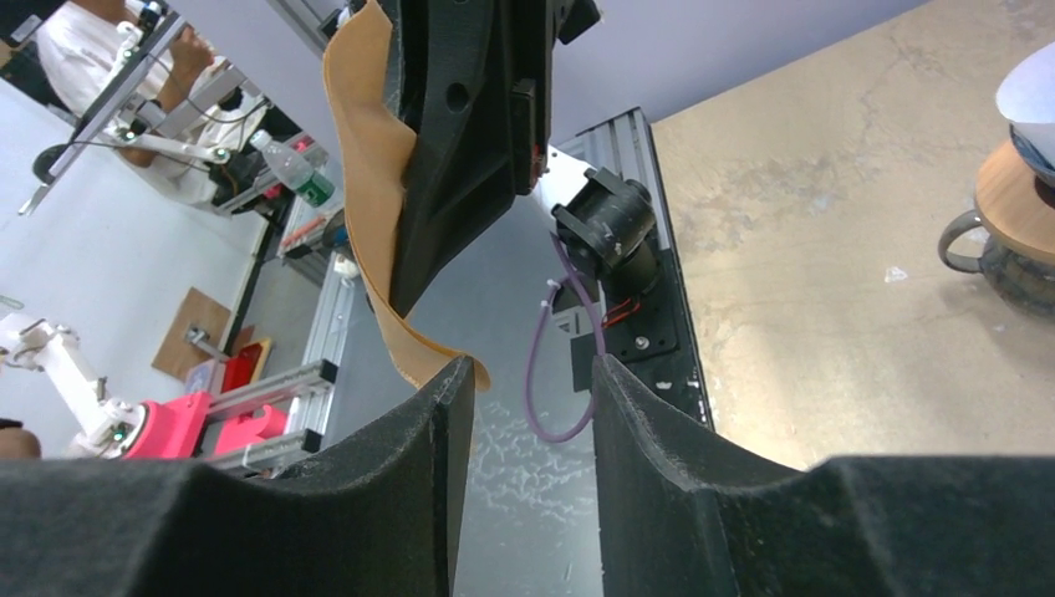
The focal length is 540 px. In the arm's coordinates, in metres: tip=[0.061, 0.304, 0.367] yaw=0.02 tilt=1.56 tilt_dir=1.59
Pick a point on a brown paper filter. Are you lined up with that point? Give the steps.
Brown paper filter: at (378, 139)
Going straight down, the gripper lands at: (776, 585)
Offset right in the picture ~ -0.029 m
Offset up in the picture ~ 0.066 m
Picture right, in the arm's axes = (cos(yaw), sin(yaw)) = (cos(0.02), sin(0.02)) = (1.000, 0.020)
Picture up, in the arm's axes = (-sin(yaw), cos(yaw)) = (-0.020, 1.000)
Move = offset right * picture right + offset up * picture up = -0.029 * (1.000, 0.020) + 0.066 * (-0.020, 1.000) = (-0.030, 0.065) m
Goal = tip + move = (0.061, 0.304) + (-0.030, 0.065) = (0.031, 0.369) m
Distance to move = sqrt((-0.030)**2 + 0.065**2) = 0.072 m
Lined up (within 0.02 m)? 0.072 >= 0.02, so no
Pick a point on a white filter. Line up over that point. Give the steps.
White filter: at (1027, 87)
Going straight down, the gripper lands at: (776, 585)
Offset right in the picture ~ 0.226 m
Offset up in the picture ~ 0.206 m
Picture right, in the arm's axes = (cos(yaw), sin(yaw)) = (cos(0.02), sin(0.02)) = (1.000, 0.020)
Picture up, in the arm's axes = (-sin(yaw), cos(yaw)) = (-0.020, 1.000)
Move = offset right * picture right + offset up * picture up = 0.226 * (1.000, 0.020) + 0.206 * (-0.020, 1.000) = (0.222, 0.211) m
Goal = tip + move = (0.061, 0.304) + (0.222, 0.211) = (0.283, 0.515) m
Distance to move = sqrt(0.222**2 + 0.211**2) = 0.306 m
Lined up already (within 0.02 m)? 0.306 >= 0.02, so no
